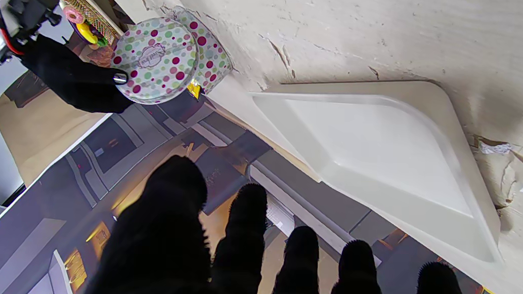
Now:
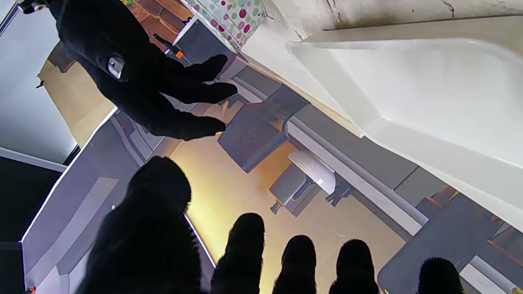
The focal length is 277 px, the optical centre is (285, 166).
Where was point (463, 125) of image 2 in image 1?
[400, 170]
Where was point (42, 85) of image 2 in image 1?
out of view
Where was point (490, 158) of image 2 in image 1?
[424, 200]
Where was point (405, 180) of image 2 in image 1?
[359, 223]
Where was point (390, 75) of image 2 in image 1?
[337, 124]
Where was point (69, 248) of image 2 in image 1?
out of view
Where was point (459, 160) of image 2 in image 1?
[399, 201]
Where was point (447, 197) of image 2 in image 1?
[397, 240]
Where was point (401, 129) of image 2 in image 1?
[352, 173]
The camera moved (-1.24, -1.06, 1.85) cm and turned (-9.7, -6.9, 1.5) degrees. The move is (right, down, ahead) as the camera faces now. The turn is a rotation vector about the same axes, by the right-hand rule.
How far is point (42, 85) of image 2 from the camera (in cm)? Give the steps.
Same point in image 1: out of view, so can't triangulate
Depth by eye ~ 231.7 cm
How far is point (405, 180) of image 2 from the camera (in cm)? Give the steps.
Same point in image 1: (359, 223)
Lens distortion: small
With the camera's turn undone = (359, 223) rotated by (9.7, 6.9, -1.5) degrees = (395, 174)
Shift in x = 395 - 405 = -10 px
Pixels from centre = 395 - 285 = 110 px
Depth = (focal length * move right - pixels from centre * move ahead) / shift = (277 * (-1.24) - 110 * 1.85) / (-10) = (-343.48 - 203.5) / (-10) = -546.98 / (-10) = 54.7 cm
